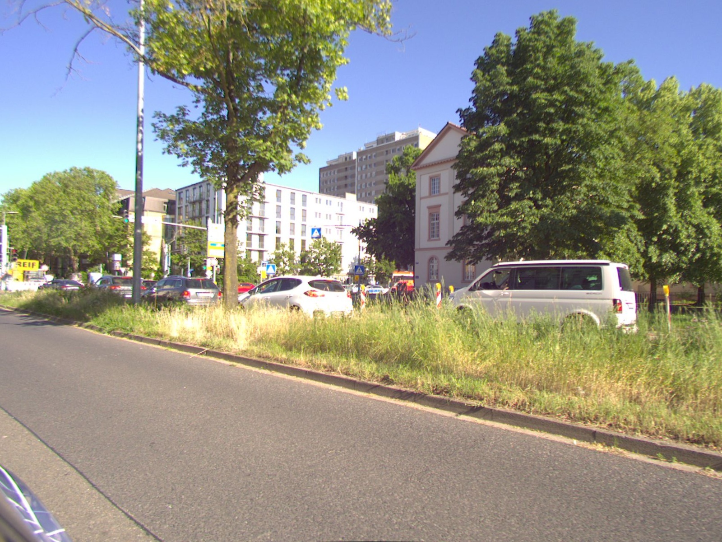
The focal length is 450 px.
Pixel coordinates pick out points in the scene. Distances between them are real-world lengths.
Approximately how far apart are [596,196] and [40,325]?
82.8 feet

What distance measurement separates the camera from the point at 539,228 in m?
26.4

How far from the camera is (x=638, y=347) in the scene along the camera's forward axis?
14.8 feet

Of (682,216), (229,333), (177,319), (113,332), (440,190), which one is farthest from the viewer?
(440,190)

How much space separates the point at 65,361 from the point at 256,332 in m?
3.37

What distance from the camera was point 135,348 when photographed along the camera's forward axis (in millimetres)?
10112

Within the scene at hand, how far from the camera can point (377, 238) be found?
156 feet

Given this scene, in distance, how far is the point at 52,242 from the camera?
252 feet

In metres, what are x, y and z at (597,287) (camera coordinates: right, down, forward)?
(5.34, 0.37, 9.98)

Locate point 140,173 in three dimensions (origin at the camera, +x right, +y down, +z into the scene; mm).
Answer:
(-6983, -2998, 14502)

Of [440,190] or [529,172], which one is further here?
[440,190]

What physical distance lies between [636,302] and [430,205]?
110ft

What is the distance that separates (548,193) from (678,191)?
18.2 metres

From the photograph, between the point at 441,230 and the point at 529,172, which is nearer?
the point at 529,172

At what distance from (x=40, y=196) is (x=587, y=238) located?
283ft

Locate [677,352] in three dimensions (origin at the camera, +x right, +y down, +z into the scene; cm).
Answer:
(311, 77, 433)

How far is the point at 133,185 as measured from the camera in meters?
14.4

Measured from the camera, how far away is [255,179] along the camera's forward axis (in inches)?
408

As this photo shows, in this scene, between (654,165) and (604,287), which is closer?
(604,287)

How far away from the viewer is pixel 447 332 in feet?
19.1

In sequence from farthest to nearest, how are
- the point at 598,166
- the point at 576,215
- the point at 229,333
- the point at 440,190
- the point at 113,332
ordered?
the point at 440,190 → the point at 598,166 → the point at 576,215 → the point at 113,332 → the point at 229,333

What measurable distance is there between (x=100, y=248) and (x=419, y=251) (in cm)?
6114

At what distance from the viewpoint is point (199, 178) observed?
10491 mm
